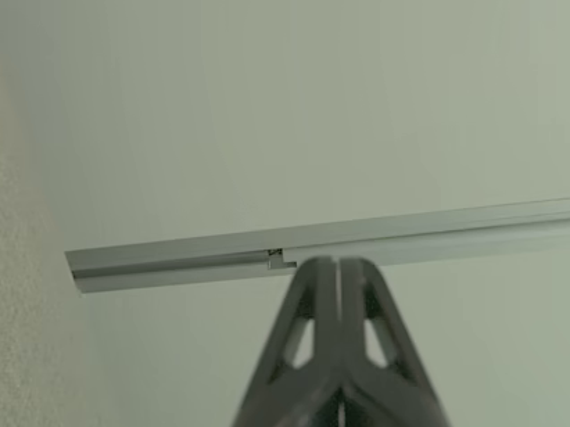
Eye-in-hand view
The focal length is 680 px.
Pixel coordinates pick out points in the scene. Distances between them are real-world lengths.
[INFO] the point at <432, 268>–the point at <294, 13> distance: 35.0 cm.
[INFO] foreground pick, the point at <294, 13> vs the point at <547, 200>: The point at <294, 13>.
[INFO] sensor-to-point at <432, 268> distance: 82.6 cm.
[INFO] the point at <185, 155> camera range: 75.1 cm.
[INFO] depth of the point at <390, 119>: 73.3 cm.
